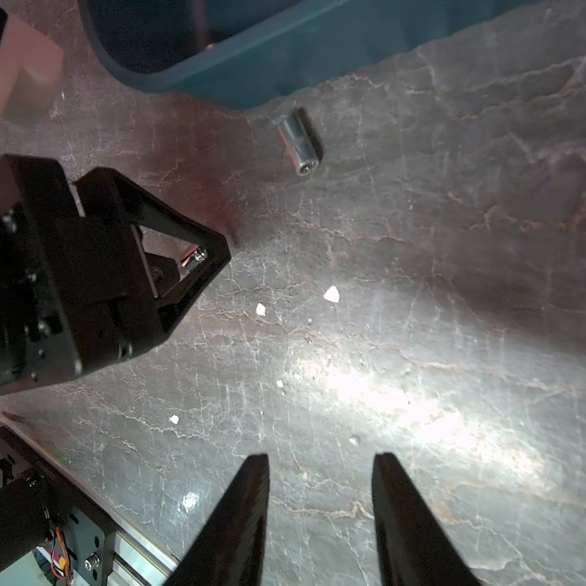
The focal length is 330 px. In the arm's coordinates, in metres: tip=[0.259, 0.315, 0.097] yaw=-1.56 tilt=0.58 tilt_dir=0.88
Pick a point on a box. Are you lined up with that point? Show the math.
Box: at (232, 71)
Where the gripper would land: (390, 374)
Error right in the picture ≈ -0.050 m
Error up in the picture ≈ 0.125 m
Picture right, in the arm's axes = (cos(yaw), sin(yaw)) = (cos(-1.56), sin(-1.56)) = (0.011, -1.000)
Picture up, in the arm's axes = (-sin(yaw), cos(yaw)) = (1.000, 0.011)
Move = error right * picture right + error up * picture up = -0.050 * (0.011, -1.000) + 0.125 * (1.000, 0.011) = (0.124, 0.051) m
New position = tip + move = (0.259, 0.315) + (0.124, 0.051) = (0.383, 0.366) m
Distance to move = sqrt(0.124^2 + 0.051^2) = 0.134 m
Lined up (within 0.02 m)? 0.134 >= 0.02, so no
